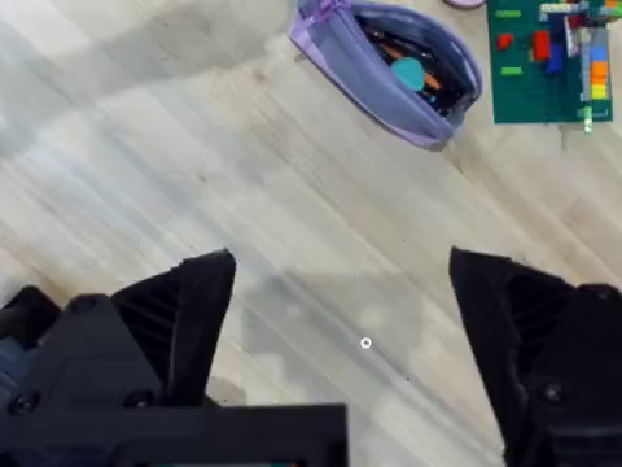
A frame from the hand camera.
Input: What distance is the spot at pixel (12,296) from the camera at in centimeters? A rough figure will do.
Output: 51
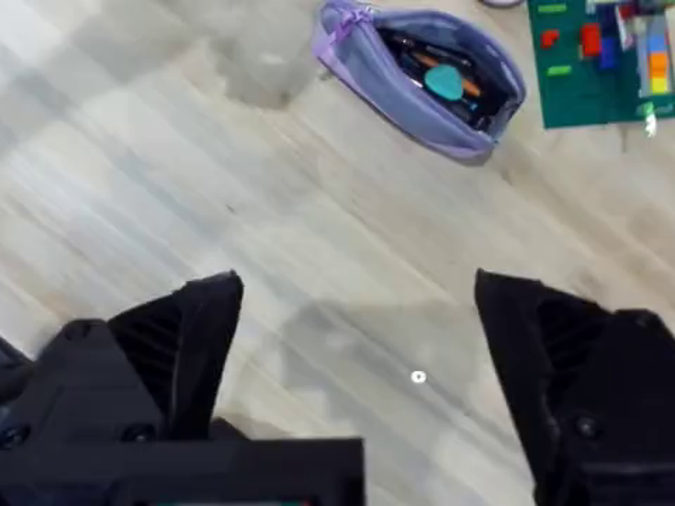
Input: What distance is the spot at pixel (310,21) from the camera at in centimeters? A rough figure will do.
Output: 55
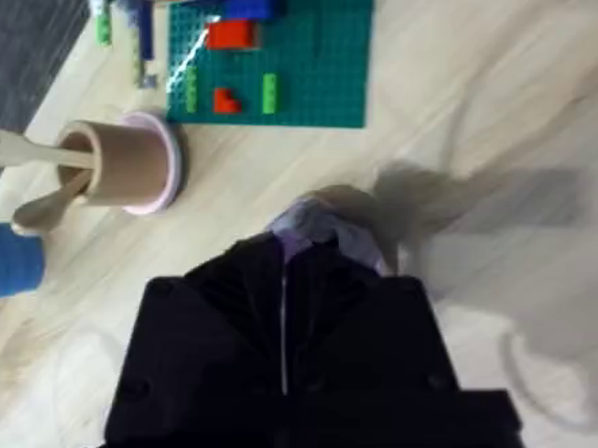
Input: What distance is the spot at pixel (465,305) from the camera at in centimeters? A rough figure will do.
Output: 28
